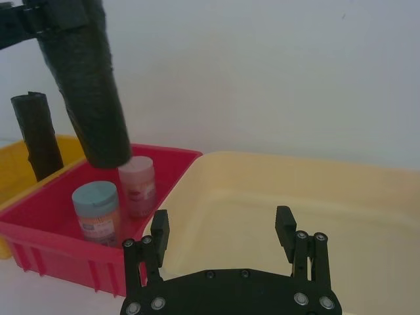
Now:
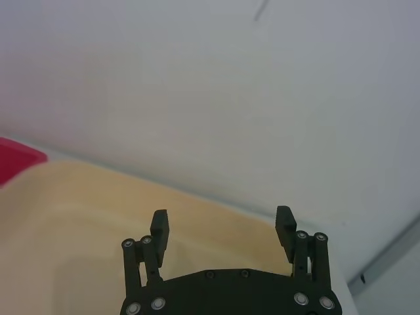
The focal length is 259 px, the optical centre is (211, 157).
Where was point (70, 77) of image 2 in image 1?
[214, 106]
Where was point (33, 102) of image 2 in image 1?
[186, 134]
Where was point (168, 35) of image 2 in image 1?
[291, 49]
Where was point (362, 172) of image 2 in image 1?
out of view
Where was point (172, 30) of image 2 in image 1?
[294, 44]
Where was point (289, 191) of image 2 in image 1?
out of view
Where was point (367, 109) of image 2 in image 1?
out of view
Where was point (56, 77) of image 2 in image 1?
[203, 109]
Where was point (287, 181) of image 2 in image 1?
out of view
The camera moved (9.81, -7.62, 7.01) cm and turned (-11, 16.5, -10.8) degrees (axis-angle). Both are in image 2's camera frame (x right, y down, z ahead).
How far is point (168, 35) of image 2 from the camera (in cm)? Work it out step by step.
Same point in image 1: (291, 49)
Lens distortion: small
Without the rotation = (291, 49) rotated by (11, -16.5, 10.8) degrees = (242, 5)
Shift in x = 242 - 168 = 74 px
Pixels from centre = 242 - 211 = 31 px
Depth = (focal length * move right - pixels from centre * move ahead) / shift = (259 * 9.81 - 31 * 7.01) / 74 = (2540.79 - 217.31) / 74 = 2323.48 / 74 = 31.4 cm
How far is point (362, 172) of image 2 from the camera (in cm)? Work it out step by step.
Same point in image 1: out of view, so can't triangulate
Depth: about 34.8 cm
